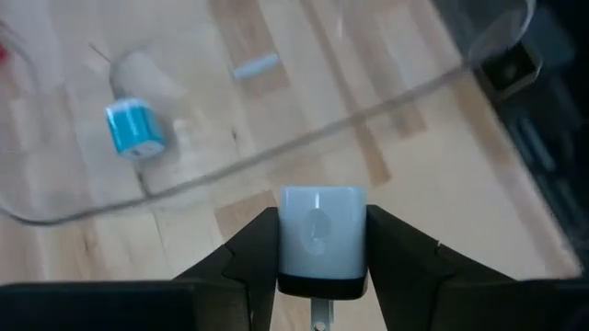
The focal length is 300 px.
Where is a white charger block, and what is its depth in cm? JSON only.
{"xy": [322, 211], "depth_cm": 9.4}
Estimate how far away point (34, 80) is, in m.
0.251
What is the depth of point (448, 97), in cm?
24.0
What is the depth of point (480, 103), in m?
0.238
